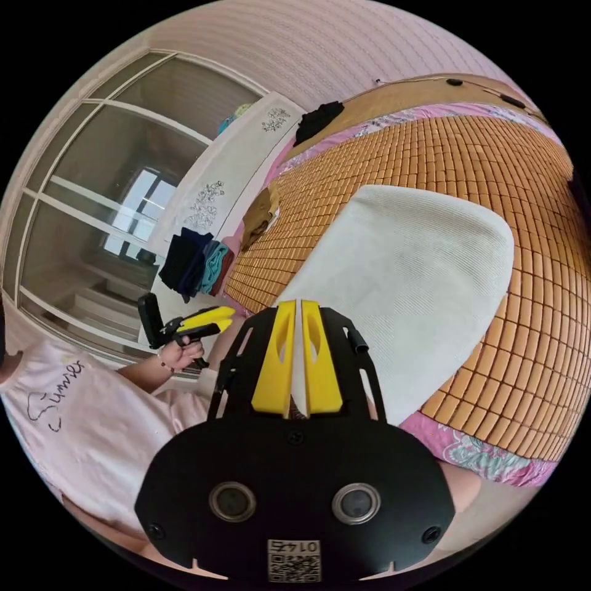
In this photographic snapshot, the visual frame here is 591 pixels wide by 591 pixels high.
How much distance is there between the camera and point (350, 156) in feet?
1.70

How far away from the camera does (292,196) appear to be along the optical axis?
71.3 cm

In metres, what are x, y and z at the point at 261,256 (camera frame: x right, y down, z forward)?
(-0.153, -0.196, 0.713)

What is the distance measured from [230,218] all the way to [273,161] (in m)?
0.66

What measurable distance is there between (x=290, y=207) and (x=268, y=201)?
192 mm

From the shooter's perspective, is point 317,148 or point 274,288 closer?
point 274,288

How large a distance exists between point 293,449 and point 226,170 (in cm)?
155.3

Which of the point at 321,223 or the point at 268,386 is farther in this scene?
the point at 321,223

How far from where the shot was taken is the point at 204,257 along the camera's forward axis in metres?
0.79

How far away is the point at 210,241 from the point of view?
0.81 meters

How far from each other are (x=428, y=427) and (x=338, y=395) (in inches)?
9.92

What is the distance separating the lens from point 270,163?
119.3cm

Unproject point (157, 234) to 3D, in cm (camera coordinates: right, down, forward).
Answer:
(-99.0, -47.8, 93.2)

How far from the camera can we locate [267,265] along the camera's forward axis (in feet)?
2.11

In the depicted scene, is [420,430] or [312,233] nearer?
[420,430]

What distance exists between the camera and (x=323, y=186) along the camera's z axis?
56.1cm

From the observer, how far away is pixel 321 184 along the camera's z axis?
1.882 feet
